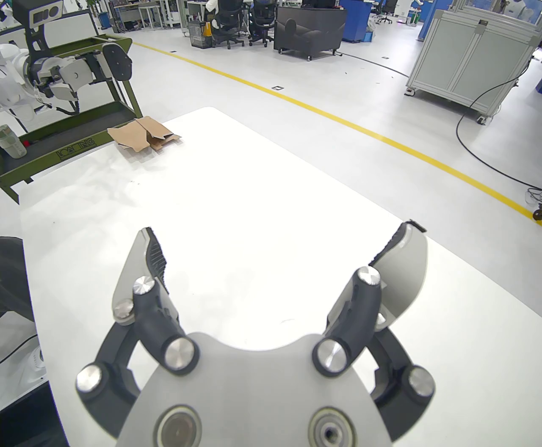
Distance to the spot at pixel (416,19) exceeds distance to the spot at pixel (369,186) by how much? ~351.8 cm.
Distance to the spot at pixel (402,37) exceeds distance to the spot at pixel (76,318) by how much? ~423.0 cm.
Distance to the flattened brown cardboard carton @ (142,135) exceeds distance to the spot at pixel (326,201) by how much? ~11.7 cm.
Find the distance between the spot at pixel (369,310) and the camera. ~6.7 cm.
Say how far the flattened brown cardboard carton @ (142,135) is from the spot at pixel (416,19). ~825.0 cm.
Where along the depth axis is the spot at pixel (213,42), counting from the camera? ~372.2 cm.
